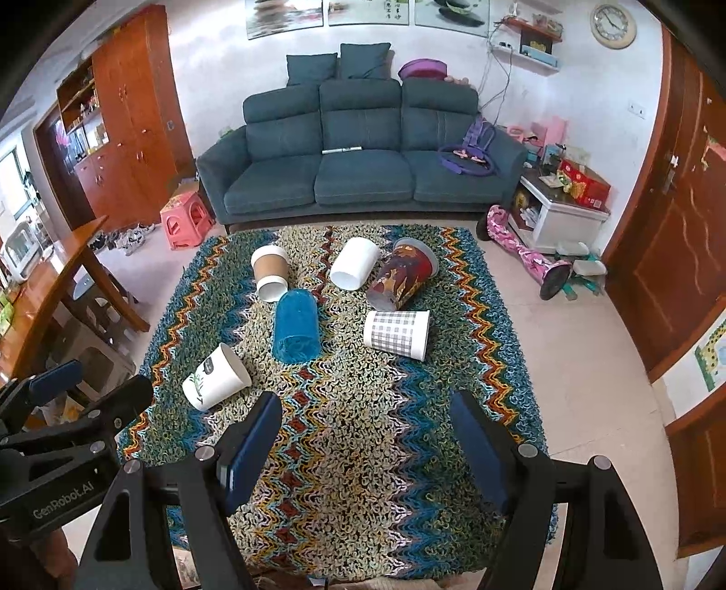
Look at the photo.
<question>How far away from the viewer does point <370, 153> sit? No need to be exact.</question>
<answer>It's about 65 inches away.</answer>
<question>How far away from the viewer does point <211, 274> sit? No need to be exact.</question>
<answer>It's about 20 inches away.</answer>
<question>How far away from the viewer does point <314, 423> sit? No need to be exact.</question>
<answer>It's about 13 inches away.</answer>
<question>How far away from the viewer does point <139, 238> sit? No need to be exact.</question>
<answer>It's about 71 inches away.</answer>
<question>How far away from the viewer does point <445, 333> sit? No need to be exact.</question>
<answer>It's about 16 inches away.</answer>
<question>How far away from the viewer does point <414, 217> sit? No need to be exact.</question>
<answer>It's about 63 inches away.</answer>
